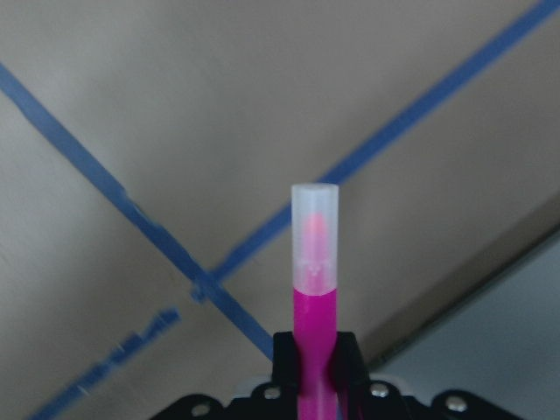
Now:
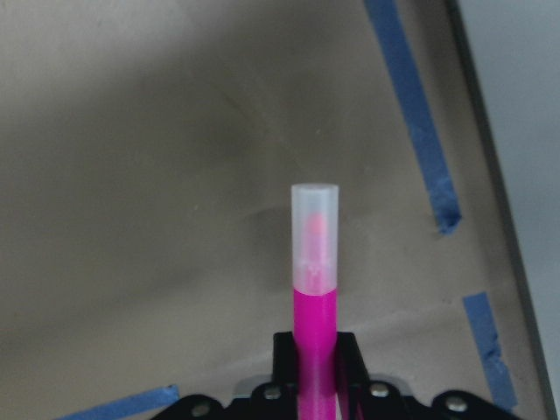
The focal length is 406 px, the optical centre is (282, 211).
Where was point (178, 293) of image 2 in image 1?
out of view
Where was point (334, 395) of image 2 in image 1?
moved
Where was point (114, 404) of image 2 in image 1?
out of view
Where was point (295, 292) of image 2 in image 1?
moved
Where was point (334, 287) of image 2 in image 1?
moved
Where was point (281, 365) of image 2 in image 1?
on the gripper
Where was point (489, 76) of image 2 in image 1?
out of view
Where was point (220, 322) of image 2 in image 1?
out of view
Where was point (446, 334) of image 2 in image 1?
out of view
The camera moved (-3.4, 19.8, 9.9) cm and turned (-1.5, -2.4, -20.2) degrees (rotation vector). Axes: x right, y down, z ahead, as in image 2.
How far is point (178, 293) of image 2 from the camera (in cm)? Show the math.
Match in image 1: out of view, so can't triangulate
Depth ≈ 17.8 cm
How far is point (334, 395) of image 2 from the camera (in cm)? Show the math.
Match in image 1: it moved, so can't triangulate
Depth ≈ 15.1 cm
